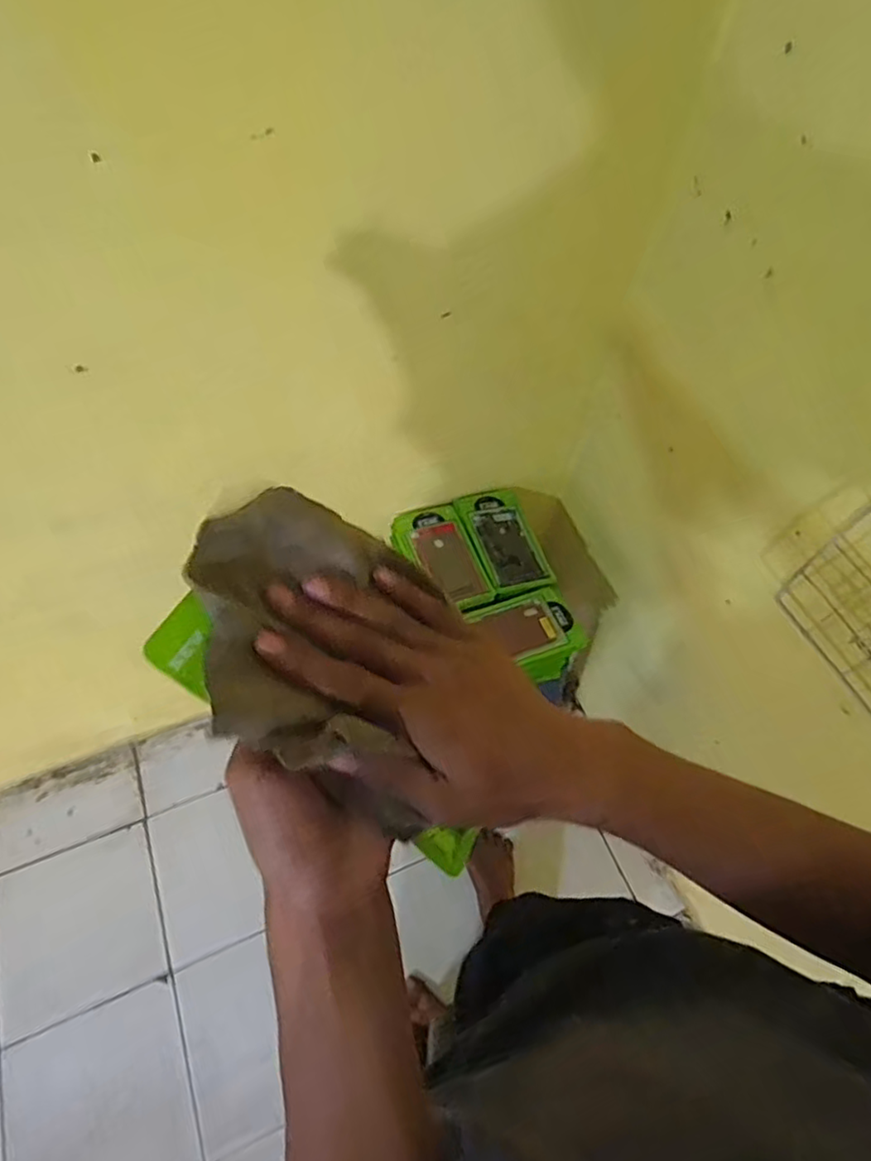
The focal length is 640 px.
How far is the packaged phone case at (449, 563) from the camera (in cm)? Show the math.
Endpoints: (415, 509), (465, 610)
Actual span ≈ 19.2 cm
Apparent span = √((465 - 415)² + (610 - 509)²) = 113 px
Distance = focal length × actual span / apparent span = 640 × 19.2 / 113 = 108.7 cm
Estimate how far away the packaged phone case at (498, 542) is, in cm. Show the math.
Endpoints: (481, 492), (529, 590)
Actual span ≈ 19.0 cm
Apparent span = √((529 - 481)² + (590 - 492)²) = 109 px
Distance = focal length × actual span / apparent span = 640 × 19.0 / 109 = 111.6 cm
